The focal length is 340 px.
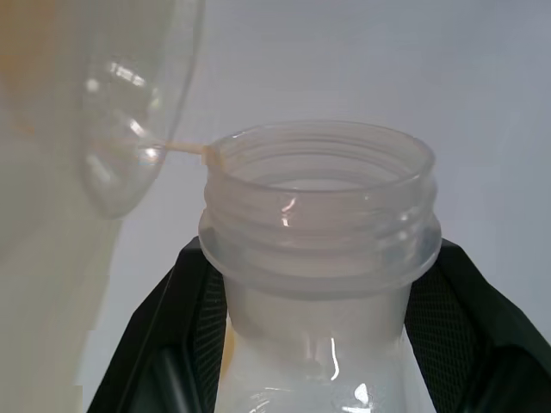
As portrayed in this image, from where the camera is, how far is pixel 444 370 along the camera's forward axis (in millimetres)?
69

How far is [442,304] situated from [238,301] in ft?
0.142

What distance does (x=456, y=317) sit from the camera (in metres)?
0.066

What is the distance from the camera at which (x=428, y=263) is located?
2.94 inches

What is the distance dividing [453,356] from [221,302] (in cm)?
4.9

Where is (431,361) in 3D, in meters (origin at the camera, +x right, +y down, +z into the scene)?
(0.035, 0.035, 0.074)

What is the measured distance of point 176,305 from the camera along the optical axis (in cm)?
6.5

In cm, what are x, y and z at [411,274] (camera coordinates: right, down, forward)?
(3.1, 1.5, 7.5)

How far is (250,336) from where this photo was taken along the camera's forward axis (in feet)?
0.281

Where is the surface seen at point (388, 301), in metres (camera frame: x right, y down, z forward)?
(0.027, 0.022, 0.078)

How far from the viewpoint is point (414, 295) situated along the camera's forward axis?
7.8 centimetres

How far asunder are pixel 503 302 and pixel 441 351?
0.016m

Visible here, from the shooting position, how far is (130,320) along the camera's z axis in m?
0.066

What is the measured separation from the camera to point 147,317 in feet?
0.212

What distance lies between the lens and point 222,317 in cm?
7.6
